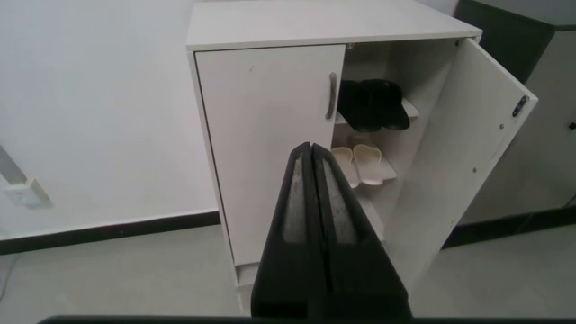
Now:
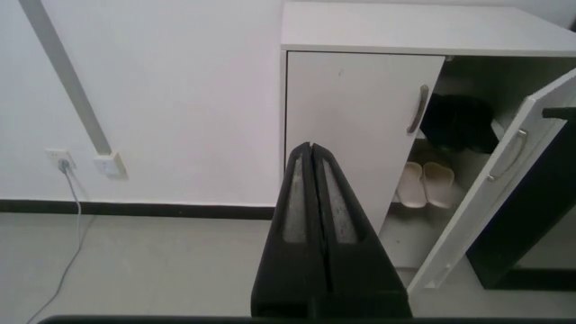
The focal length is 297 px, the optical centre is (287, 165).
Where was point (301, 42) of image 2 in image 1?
[207, 42]
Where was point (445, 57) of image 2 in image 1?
[346, 45]
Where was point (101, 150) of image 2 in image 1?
[12, 179]
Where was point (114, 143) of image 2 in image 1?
[28, 169]
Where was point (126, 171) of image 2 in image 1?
[49, 198]
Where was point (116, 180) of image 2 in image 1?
[38, 209]
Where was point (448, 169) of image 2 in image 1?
[375, 149]
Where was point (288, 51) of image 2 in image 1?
[195, 52]
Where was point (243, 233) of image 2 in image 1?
[192, 242]
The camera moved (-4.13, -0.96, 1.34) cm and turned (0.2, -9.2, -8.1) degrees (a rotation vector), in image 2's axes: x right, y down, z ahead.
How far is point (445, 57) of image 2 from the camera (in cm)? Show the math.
In image 1: (346, 45)
Lens distortion: small
With the camera's turn undone = (346, 45) rotated by (-0.2, 9.2, 8.1) degrees = (415, 54)
Shift in x = 415 - 445 = -30 px
Pixels from centre = 415 - 287 = 128 px
Depth = (focal length × move right - pixels from centre × move ahead) / shift = (297 × (-4.13) - 128 × 1.34) / (-30) = (-1226.61 - 171.52) / (-30) = -1398.13 / (-30) = 46.6 cm
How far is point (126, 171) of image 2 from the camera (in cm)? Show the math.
In image 1: (49, 198)
Lens distortion: small
With the camera's turn undone = (49, 198) rotated by (-0.2, 9.2, 8.1) degrees = (117, 168)
Shift in x = 117 - 126 = -9 px, too small to triangulate
Estimated depth ≈ 97.6 cm
